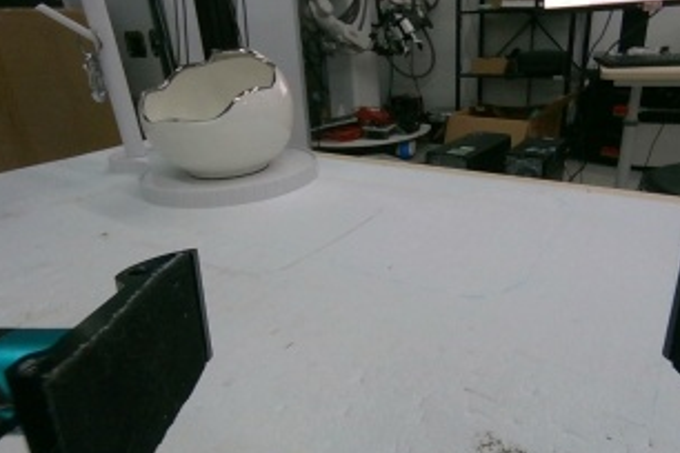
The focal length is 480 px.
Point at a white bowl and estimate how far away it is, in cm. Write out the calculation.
Pixel: (230, 127)
Endpoints: (156, 146), (288, 89)
Size in pixels = sqrt((288 - 156)^2 + (146 - 89)^2) = 144 px
Actual size: about 12.4 cm
Distance from the camera = focal length * actual size / size in pixels = 480 * 12.4 / 144 = 41.3 cm
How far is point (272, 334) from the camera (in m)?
0.232
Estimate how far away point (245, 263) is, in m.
0.307
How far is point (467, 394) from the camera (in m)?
0.189
